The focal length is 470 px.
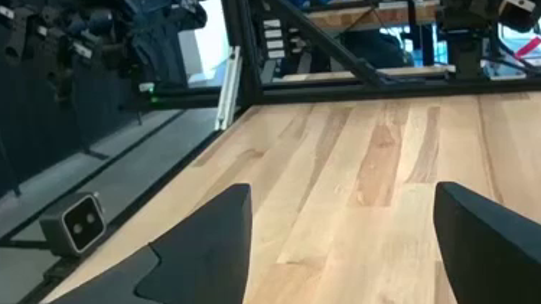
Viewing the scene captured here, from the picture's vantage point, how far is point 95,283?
0.068 meters

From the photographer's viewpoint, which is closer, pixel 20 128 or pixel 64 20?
pixel 64 20

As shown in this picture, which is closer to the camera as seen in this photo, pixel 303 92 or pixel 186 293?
pixel 186 293

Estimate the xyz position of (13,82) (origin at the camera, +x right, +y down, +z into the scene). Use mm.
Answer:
(-1460, -400, 2777)

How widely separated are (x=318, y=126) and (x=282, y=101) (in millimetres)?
150

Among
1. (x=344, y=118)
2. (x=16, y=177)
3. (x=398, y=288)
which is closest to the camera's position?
(x=398, y=288)

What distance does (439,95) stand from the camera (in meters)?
0.724

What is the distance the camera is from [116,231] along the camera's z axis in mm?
507

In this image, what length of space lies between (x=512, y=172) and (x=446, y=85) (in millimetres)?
274

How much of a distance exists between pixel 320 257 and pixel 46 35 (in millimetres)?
648

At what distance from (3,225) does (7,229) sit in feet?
0.276

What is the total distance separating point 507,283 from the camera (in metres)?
0.073

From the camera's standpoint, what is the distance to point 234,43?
31.97 inches

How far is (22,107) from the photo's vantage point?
9.309 ft

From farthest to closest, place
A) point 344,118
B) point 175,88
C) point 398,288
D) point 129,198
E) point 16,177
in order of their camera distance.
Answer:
point 16,177 > point 175,88 > point 344,118 > point 129,198 > point 398,288

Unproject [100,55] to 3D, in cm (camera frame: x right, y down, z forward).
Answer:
(-30.1, -17.3, 85.3)

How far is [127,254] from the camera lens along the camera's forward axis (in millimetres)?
462

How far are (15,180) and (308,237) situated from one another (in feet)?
9.043

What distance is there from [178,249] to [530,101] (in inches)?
27.14

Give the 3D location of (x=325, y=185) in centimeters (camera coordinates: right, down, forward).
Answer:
(6.3, 3.7, 52.4)

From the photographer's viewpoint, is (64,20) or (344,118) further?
(64,20)

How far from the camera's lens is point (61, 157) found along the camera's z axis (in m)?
3.098

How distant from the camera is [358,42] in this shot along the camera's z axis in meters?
1.988
